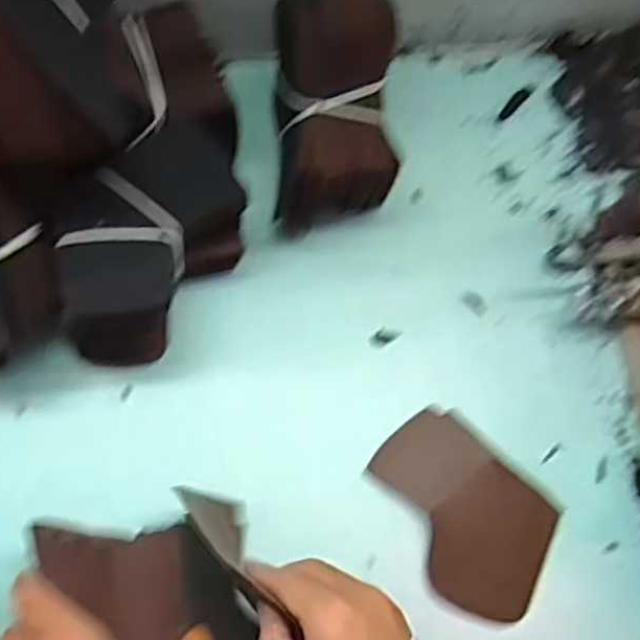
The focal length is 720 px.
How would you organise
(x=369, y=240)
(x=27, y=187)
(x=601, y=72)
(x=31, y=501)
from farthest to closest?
(x=601, y=72)
(x=369, y=240)
(x=31, y=501)
(x=27, y=187)

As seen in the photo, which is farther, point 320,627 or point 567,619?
point 567,619

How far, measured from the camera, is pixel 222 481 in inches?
19.59

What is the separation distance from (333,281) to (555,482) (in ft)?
0.683

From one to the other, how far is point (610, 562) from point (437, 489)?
12.4cm

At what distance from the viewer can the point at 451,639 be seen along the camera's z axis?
1.538 ft

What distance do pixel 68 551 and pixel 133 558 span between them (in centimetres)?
3.7

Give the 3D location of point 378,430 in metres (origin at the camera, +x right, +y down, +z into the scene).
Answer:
(0.040, 0.077, 0.507)

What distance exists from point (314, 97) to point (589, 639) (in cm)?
39.9

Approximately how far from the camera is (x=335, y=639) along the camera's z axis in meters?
0.347

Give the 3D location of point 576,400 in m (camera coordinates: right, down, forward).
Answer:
(0.183, 0.058, 0.533)

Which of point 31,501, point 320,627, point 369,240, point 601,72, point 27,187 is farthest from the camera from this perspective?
point 601,72

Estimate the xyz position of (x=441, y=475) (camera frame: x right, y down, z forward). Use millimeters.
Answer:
(82, 106, 496)

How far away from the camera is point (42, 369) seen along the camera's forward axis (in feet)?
1.615

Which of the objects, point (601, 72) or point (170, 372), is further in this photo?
point (601, 72)

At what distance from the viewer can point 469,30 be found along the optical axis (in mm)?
597

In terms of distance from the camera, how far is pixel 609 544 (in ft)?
1.636

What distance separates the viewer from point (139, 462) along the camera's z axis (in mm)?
494

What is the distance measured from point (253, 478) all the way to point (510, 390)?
0.193 meters

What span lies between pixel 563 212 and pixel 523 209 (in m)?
0.030

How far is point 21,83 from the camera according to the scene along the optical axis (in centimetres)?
36.5

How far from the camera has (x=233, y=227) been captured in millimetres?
498
